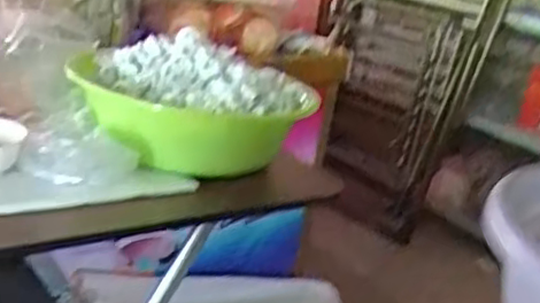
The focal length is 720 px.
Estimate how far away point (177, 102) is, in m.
0.95
